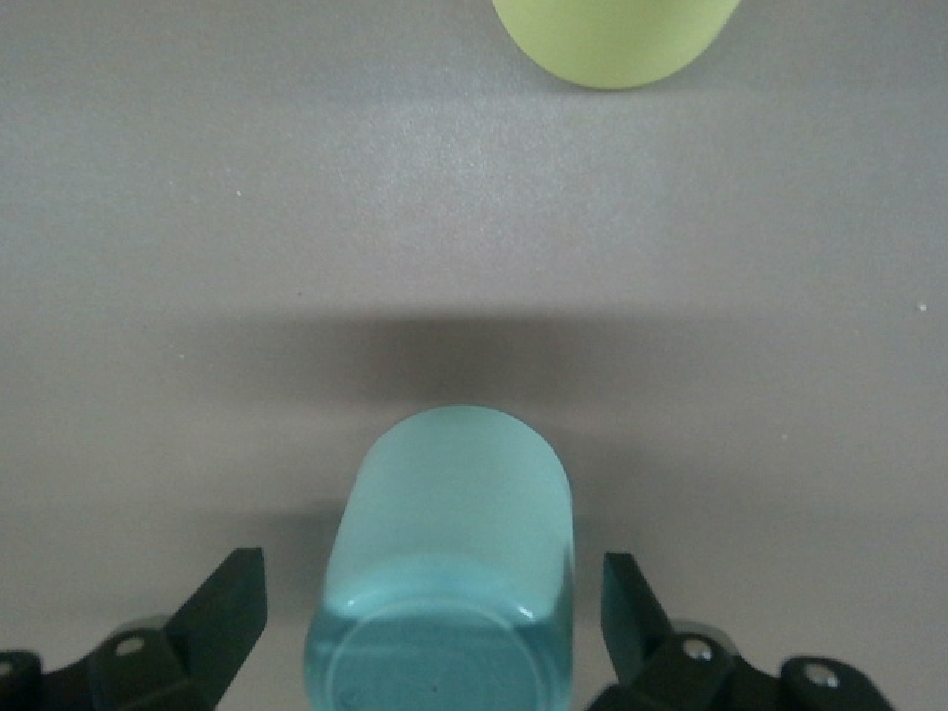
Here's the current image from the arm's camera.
Prompt: What is the fingertip distance to the pale mint cup @ (452,548)? Answer in a sentence.
Response: I'd put it at 52 mm.

